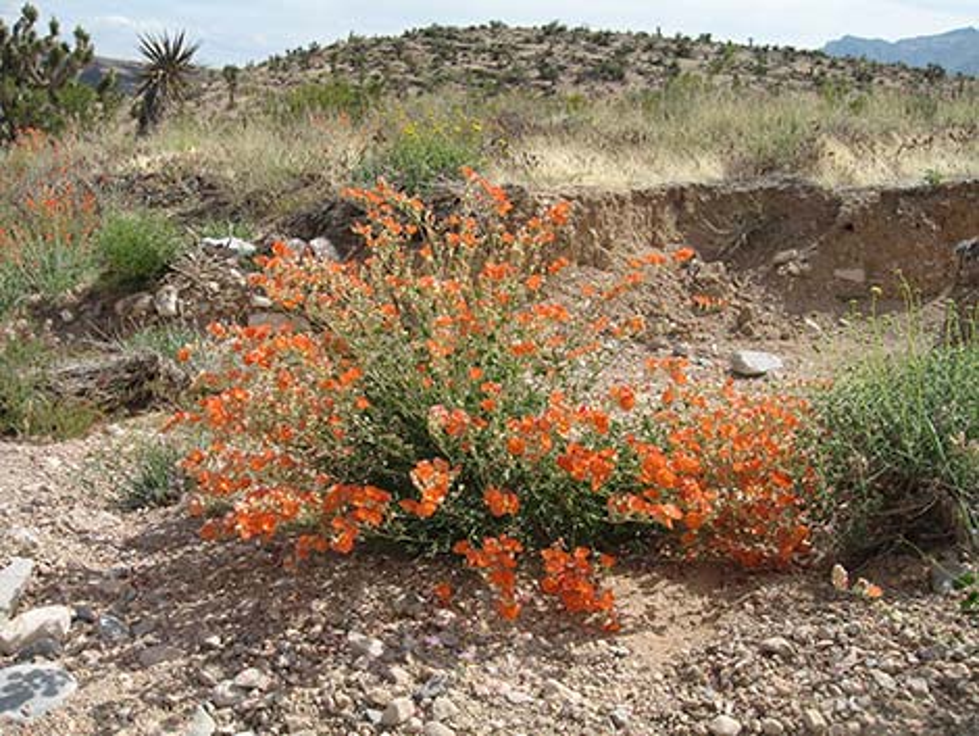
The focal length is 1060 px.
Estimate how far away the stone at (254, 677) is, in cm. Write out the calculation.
Edges: (232, 679), (271, 679)
Actual size ≈ 10.9 cm
Size in pixels = 271 - 232 = 39 px
Distance = focal length * actual size / size in pixels = 1060 * 10.9 / 39 = 296.3 cm
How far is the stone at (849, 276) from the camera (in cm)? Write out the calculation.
Edges: (833, 275), (865, 275)
Actual size ≈ 22.3 cm
Size in pixels = 865 - 833 = 32 px
Distance = focal length * actual size / size in pixels = 1060 * 22.3 / 32 = 738.7 cm
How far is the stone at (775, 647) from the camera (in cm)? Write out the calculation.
Edges: (759, 645), (794, 650)
Actual size ≈ 9.7 cm
Size in pixels = sqrt((794 - 759)^2 + (650 - 645)^2) = 35 px
Distance = focal length * actual size / size in pixels = 1060 * 9.7 / 35 = 293.8 cm
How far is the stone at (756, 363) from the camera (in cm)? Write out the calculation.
Edges: (729, 363), (783, 363)
Actual size ≈ 32.4 cm
Size in pixels = 783 - 729 = 54 px
Distance = focal length * actual size / size in pixels = 1060 * 32.4 / 54 = 636.0 cm
